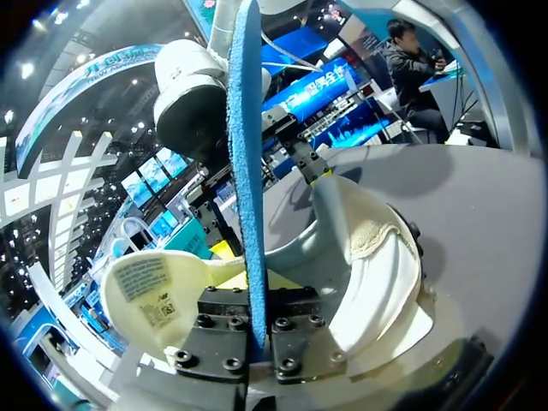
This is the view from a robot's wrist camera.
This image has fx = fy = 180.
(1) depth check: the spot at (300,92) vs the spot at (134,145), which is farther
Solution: The spot at (134,145)
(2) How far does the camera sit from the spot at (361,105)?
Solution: 1.96 meters
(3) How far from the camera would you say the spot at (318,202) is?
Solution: 0.10 meters
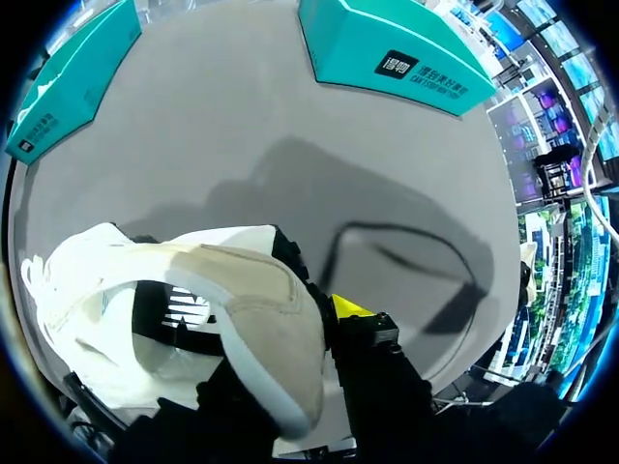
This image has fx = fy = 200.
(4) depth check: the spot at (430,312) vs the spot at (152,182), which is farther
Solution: The spot at (430,312)
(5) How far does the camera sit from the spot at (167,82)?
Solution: 0.20 meters
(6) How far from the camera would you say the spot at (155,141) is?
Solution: 0.20 meters
